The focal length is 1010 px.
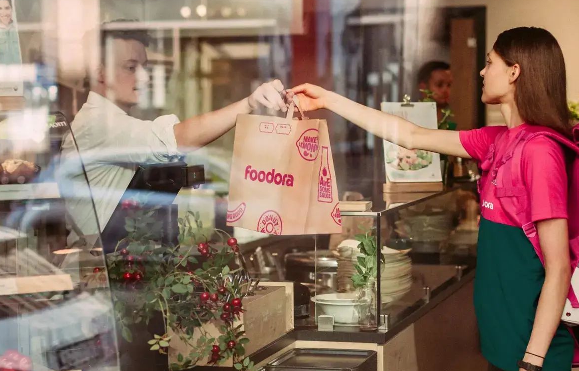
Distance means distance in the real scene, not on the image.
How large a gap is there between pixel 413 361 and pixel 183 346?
3.98ft

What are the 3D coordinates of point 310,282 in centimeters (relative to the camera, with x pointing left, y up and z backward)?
(-7, -32, -334)

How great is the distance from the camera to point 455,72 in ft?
25.4

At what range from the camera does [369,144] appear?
28.7ft

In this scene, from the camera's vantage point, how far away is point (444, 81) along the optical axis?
5.68 m

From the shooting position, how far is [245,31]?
1005 centimetres

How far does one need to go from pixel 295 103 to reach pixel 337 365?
2.57 ft

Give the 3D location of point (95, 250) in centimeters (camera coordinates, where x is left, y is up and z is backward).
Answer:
(44, -15, -229)

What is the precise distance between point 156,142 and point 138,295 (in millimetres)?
505

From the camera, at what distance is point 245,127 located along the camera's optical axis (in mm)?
2732

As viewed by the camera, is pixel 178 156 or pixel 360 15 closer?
pixel 178 156

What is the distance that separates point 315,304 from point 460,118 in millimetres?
4632

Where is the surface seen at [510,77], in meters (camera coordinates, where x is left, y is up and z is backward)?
(-0.59, 0.29, -2.71)

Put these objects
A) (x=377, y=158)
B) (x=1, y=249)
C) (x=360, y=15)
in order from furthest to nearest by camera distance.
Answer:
(x=360, y=15)
(x=377, y=158)
(x=1, y=249)

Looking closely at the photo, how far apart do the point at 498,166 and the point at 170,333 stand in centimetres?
97

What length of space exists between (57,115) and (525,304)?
1300mm

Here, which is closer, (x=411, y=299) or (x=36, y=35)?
(x=411, y=299)

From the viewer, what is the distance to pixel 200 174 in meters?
2.84

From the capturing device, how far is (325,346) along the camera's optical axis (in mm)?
3199

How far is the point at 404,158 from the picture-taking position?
427 cm

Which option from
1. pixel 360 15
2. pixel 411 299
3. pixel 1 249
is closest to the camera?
pixel 1 249

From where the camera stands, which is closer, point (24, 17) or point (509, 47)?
point (509, 47)

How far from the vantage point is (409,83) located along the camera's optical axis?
28.9 feet
